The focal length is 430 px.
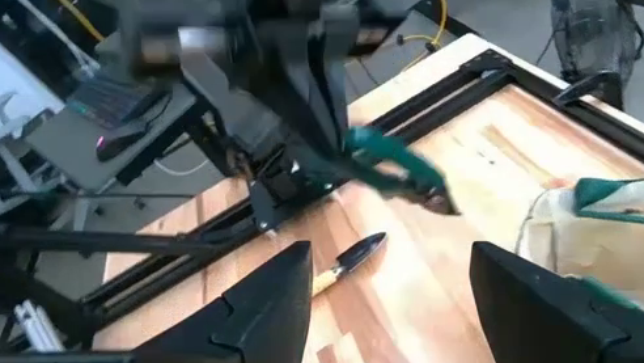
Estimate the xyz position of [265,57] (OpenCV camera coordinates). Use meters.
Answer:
(-0.031, -0.070, 0.241)

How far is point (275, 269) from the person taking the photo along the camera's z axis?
8.8 cm

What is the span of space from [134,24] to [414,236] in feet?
1.261

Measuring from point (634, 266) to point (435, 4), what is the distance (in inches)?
99.42

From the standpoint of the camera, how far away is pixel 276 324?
0.073 metres

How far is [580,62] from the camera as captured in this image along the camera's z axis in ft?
4.440

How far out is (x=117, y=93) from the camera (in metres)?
1.109

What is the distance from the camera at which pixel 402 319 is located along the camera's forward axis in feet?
1.440

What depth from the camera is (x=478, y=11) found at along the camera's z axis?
2462 millimetres

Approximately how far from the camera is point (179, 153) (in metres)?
2.820

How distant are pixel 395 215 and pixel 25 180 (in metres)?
2.336

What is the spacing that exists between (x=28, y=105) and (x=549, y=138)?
3300mm

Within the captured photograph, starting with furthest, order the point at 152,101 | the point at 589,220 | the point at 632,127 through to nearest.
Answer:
the point at 152,101 → the point at 632,127 → the point at 589,220

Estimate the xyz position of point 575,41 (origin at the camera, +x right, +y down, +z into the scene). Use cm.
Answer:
(85.5, -47.4, 135.5)

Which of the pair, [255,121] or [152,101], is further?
[152,101]

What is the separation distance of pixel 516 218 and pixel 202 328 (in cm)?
45.5

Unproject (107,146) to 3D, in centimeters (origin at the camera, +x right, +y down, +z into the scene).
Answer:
(-44.3, -7.3, 92.1)

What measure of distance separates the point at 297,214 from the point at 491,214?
276 millimetres

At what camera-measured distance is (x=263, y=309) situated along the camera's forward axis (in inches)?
2.72

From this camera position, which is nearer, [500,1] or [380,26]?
[380,26]

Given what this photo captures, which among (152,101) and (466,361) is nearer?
(466,361)

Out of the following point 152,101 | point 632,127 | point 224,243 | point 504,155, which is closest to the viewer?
point 632,127

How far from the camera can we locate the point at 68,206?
2.860m
